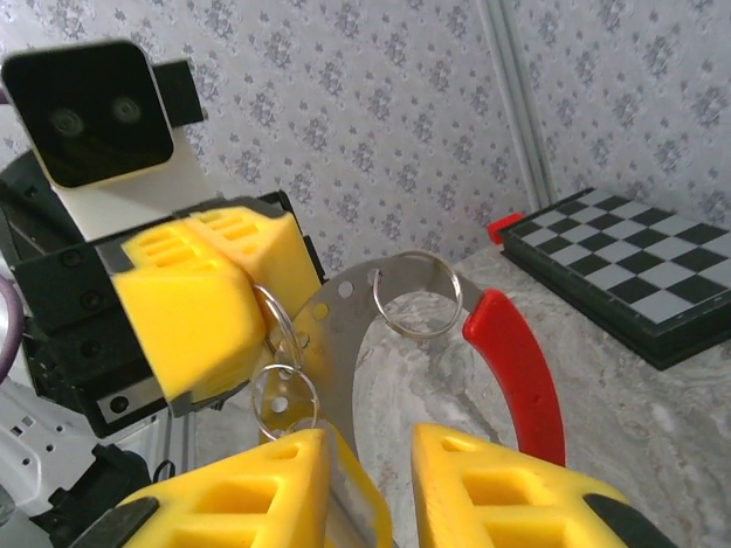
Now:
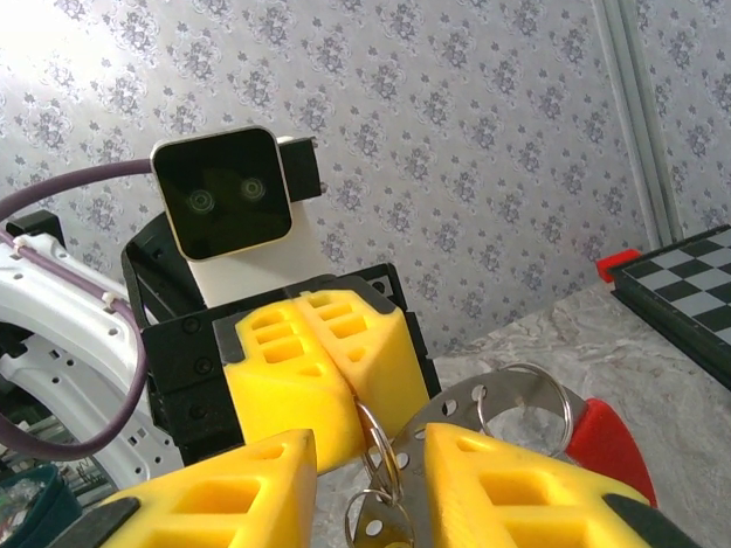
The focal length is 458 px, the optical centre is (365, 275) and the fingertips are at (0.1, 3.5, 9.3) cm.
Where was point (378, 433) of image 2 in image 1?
[276, 306]
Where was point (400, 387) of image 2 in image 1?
[295, 279]
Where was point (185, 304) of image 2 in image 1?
[63, 244]
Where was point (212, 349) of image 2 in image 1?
[98, 279]
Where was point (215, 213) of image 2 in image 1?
[85, 137]
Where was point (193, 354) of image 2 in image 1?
[77, 288]
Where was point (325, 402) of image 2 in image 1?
[221, 289]
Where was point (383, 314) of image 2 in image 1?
[273, 219]
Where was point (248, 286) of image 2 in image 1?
[130, 218]
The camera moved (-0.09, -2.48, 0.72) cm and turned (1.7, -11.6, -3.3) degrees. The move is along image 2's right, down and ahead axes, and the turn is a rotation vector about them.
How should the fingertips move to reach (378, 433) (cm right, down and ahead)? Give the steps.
Same point in image 1: (276, 306)
Lens distortion: small
Without the rotation = (276, 306) rotated by (-1.7, 11.6, 3.3) degrees = (368, 317)
Parallax in y = 317 - 433 = -116 px
Pixels from centre = 317 - 275 = 42 px
Depth = (focal length * move down - pixels from centre * move ahead) / parallax = (458 * (-2.48) - 42 * 0.72) / (-116) = (-1135.84 - 30.24) / (-116) = -1166.08 / (-116) = 10.1 cm
Right of the camera = (x - centre x) * depth / focal length = (378 - 365) * 10.1 / 458 = 0.3 cm
Down from the camera = (y - centre y) * depth / focal length = (433 - 275) * 10.1 / 458 = 3.5 cm
Offset = (right, down, depth) - fingertips = (0.3, 3.5, 10.1) - (0.1, 3.5, 9.3) = (0.2, 0.0, 0.8) cm
Would closing now pinch that exact spot? maybe
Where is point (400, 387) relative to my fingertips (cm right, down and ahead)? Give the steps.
Same point in image 1: (295, 279)
Lens distortion: small
Without the rotation = (295, 279) rotated by (-1.7, 11.6, 3.3) degrees = (388, 291)
Parallax in y = 291 - 387 = -96 px
Pixels from centre = 291 - 275 = 16 px
Depth = (focal length * move down - pixels from centre * move ahead) / parallax = (458 * (-2.48) - 16 * 0.72) / (-96) = (-1135.84 - 11.52) / (-96) = -1147.36 / (-96) = 12.0 cm
Right of the camera = (x - centre x) * depth / focal length = (400 - 365) * 12.0 / 458 = 0.9 cm
Down from the camera = (y - centre y) * depth / focal length = (387 - 275) * 12.0 / 458 = 2.9 cm
Offset = (right, down, depth) - fingertips = (0.9, 2.9, 12.0) - (0.1, 3.5, 9.3) = (0.8, -0.6, 2.7) cm
Would closing now pinch that exact spot? no
